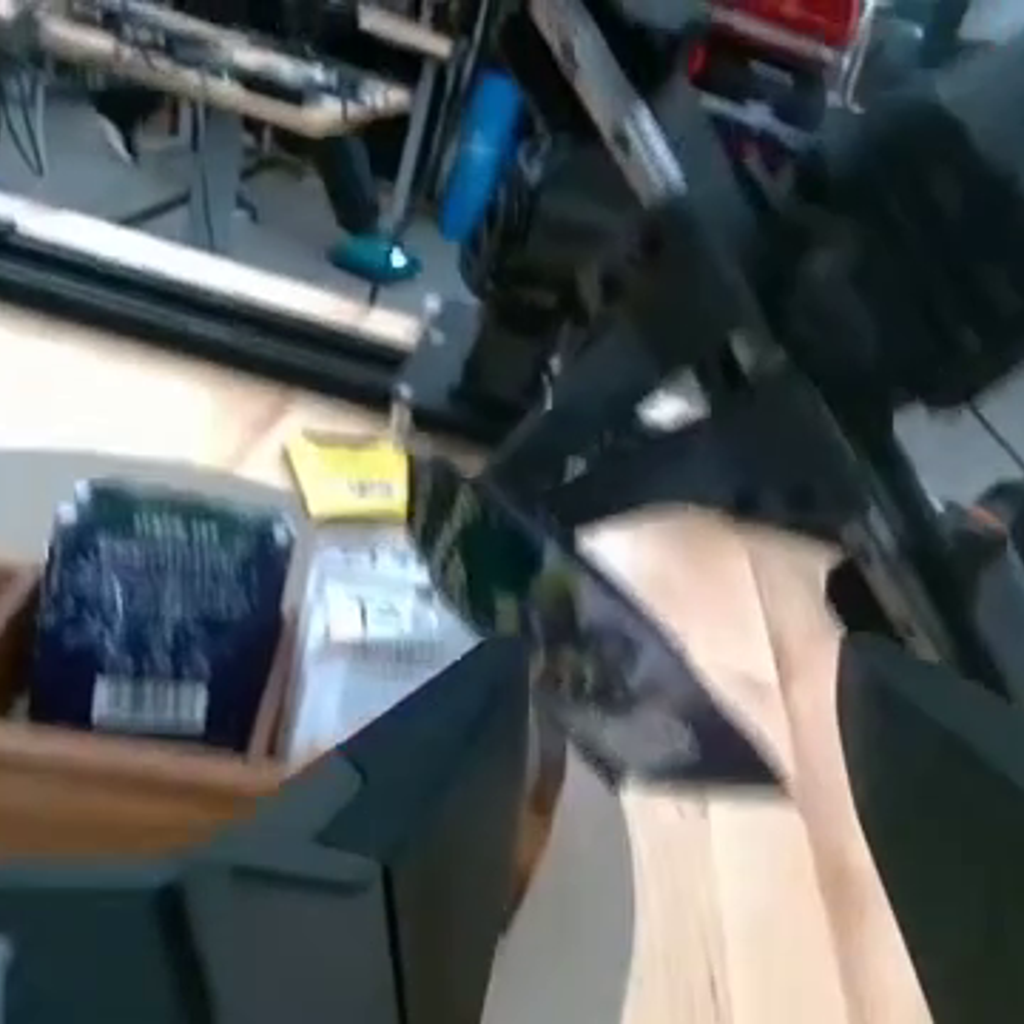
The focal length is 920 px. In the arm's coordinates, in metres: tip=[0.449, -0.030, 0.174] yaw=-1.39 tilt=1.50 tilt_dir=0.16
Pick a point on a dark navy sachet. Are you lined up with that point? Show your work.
Dark navy sachet: pixel (157, 624)
Going straight down, the gripper lands: below the image
Error right in the image ≈ -0.110 m
Error up in the image ≈ 0.137 m
Image right, in the arm's axes = (cos(yaw), sin(yaw)) = (cos(-1.39), sin(-1.39)) = (0.180, -0.984)
Image up, in the arm's axes = (-sin(yaw), cos(yaw)) = (0.984, 0.180)
Move = error right × image right + error up × image up = -0.110 × (0.180, -0.984) + 0.137 × (0.984, 0.180) = (0.115, 0.133) m
New position = tip + move = (0.449, -0.030) + (0.115, 0.133) = (0.564, 0.103) m
Length of the move = √(0.115² + 0.133²) = 0.176 m
Lined up (within 0.02 m)? 0.176 ≥ 0.02, so no
